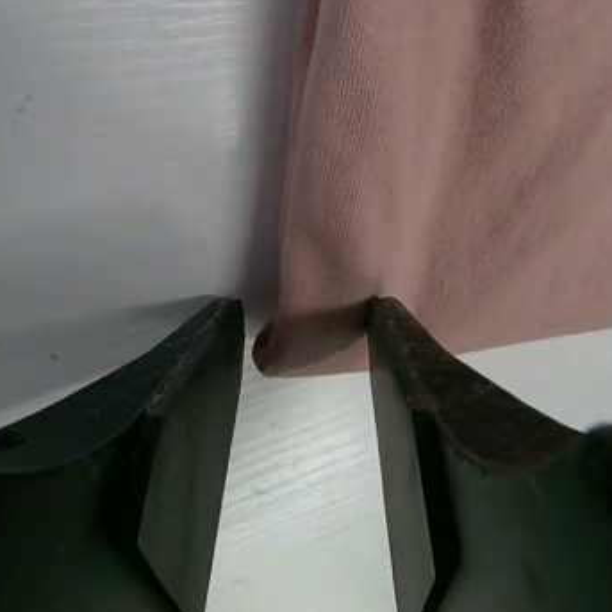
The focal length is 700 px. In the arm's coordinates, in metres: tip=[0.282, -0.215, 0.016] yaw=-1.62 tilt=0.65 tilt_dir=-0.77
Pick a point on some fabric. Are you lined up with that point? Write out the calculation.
Fabric: pixel (593, 90)
Going straight down, the gripper lands at: (298, 309)
Offset right in the image ≈ 0.072 m
Offset up in the image ≈ 0.040 m
Image right, in the arm's axes = (cos(yaw), sin(yaw)) = (cos(-1.62), sin(-1.62)) = (-0.049, -0.999)
Image up, in the arm's axes = (-sin(yaw), cos(yaw)) = (0.999, -0.049)
Move = offset right * image right + offset up * image up = 0.072 * (-0.049, -0.999) + 0.040 * (0.999, -0.049) = (0.036, -0.074) m
Target = tip + move = (0.282, -0.215) + (0.036, -0.074) = (0.318, -0.289) m
Length of the move = sqrt(0.036^2 + (-0.074)^2) = 0.082 m
Lined up (within 0.02 m)? 0.082 >= 0.02, so no
